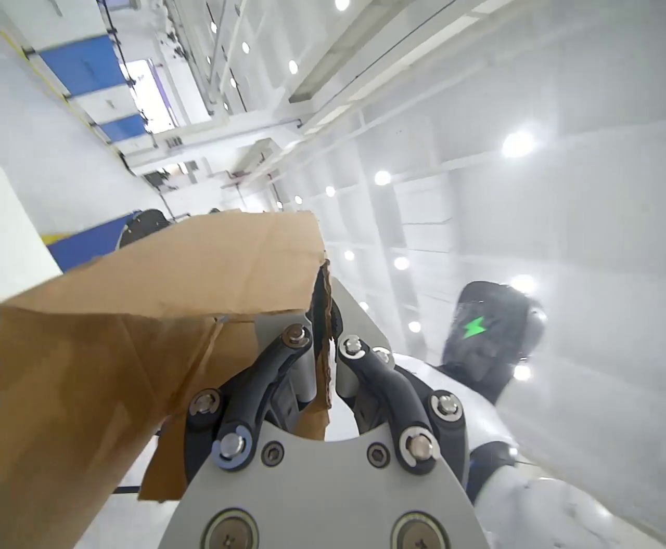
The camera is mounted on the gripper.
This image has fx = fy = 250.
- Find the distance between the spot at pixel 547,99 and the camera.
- 2.91 meters.
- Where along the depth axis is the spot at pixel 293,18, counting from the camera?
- 4.14 meters.
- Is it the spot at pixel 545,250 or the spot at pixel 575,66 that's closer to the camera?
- The spot at pixel 575,66.
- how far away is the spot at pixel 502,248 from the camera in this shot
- 4.01 meters.
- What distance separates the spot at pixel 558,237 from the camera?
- 3.37 meters.
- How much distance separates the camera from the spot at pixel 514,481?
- 0.31 meters.
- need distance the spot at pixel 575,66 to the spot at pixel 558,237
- 2.13 meters.
